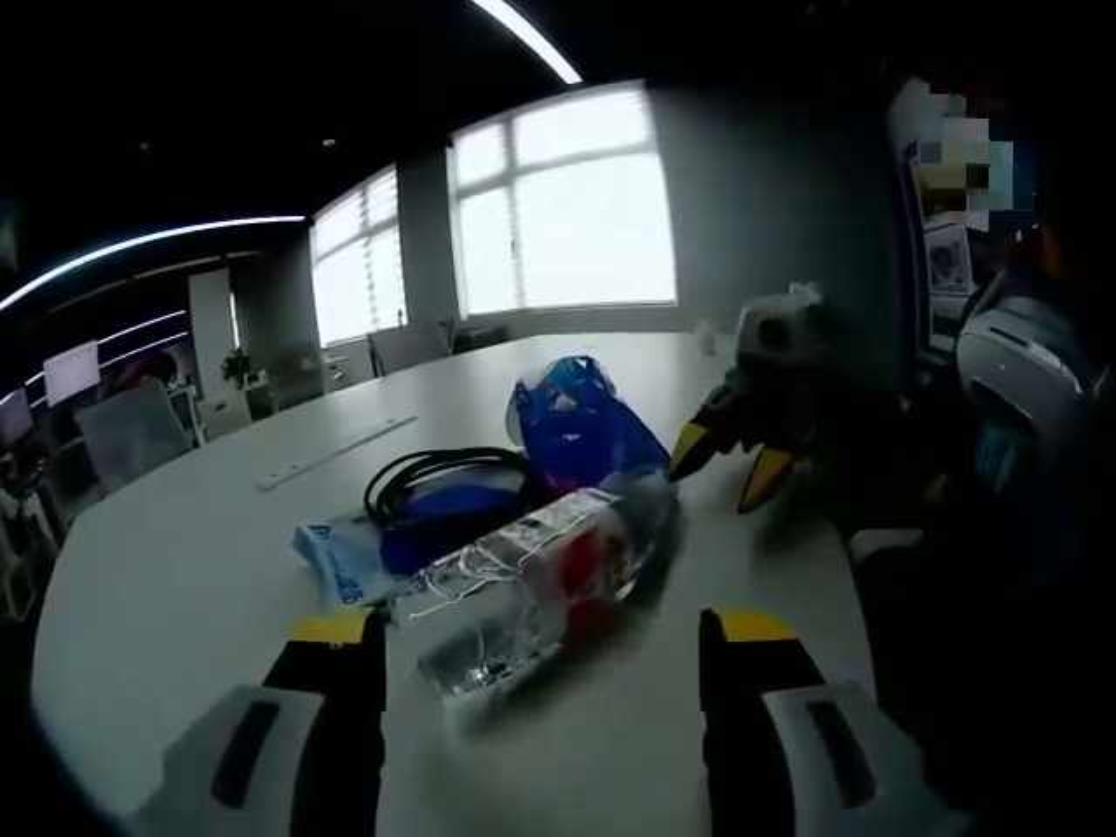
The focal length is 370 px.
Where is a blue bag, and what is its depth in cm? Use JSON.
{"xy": [583, 436], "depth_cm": 26.3}
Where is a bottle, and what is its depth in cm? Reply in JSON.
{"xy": [501, 602], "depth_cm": 13.7}
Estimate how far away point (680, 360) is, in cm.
89.8
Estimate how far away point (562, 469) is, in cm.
25.6
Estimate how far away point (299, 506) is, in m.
0.32
